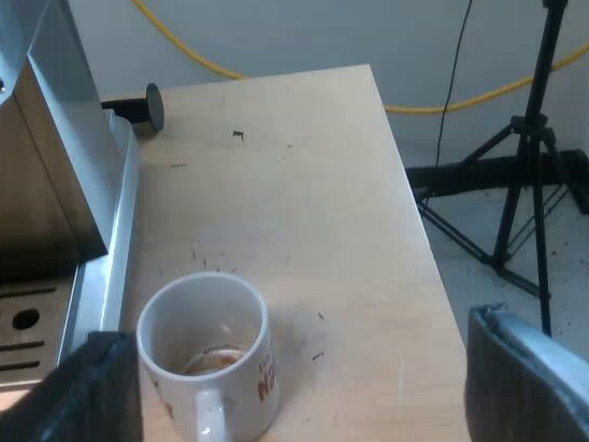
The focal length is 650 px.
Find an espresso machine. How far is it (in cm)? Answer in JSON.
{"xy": [37, 164], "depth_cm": 44.5}
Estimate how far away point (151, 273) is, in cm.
56.8
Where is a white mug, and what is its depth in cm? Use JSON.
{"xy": [206, 321], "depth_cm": 46.0}
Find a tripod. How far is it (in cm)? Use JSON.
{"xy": [529, 126], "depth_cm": 116.4}
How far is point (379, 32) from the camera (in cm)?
129.7
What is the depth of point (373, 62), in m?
1.345
